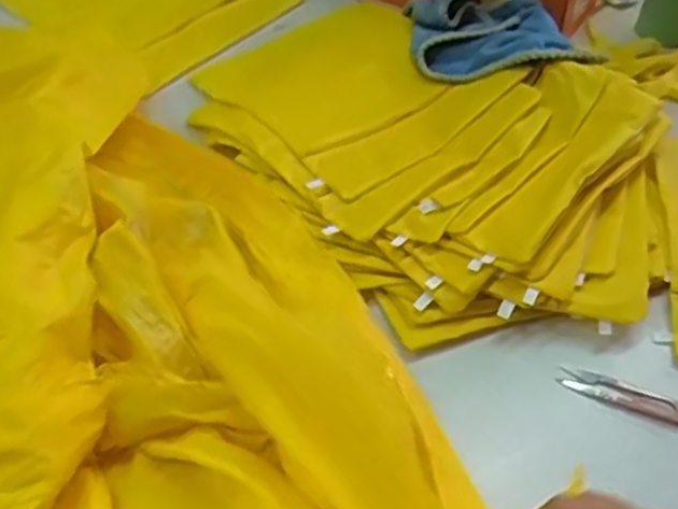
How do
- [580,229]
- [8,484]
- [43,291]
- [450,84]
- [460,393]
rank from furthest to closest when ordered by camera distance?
[450,84], [580,229], [460,393], [43,291], [8,484]

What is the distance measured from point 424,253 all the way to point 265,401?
20.6 centimetres

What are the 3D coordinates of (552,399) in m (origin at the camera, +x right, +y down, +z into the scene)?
(0.172, 0.117, 0.627)

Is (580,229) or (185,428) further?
(580,229)

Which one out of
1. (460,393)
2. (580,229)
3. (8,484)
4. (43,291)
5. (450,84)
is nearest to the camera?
(8,484)

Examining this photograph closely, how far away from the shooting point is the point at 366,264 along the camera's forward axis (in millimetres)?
687

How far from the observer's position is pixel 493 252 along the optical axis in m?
0.653

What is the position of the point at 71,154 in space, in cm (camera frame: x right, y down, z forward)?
(-20.7, -7.8, 63.4)

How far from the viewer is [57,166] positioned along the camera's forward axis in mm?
620

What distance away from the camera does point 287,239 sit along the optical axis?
0.700 metres

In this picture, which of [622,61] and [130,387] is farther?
[622,61]

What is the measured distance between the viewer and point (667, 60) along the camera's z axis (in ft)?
2.968

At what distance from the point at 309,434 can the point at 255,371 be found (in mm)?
59

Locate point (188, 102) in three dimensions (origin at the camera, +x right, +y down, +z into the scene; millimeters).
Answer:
(-164, -167, 887)

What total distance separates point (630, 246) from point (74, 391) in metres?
0.472

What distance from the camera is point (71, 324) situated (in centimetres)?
57.2

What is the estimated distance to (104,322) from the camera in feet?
1.964

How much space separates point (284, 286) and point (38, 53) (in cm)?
32.1

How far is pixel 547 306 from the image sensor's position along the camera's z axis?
65.2 cm

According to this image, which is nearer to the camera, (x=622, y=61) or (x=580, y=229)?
(x=580, y=229)

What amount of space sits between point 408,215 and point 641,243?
0.702 ft

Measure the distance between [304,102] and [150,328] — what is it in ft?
1.311

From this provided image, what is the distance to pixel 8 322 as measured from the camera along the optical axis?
1.751 feet
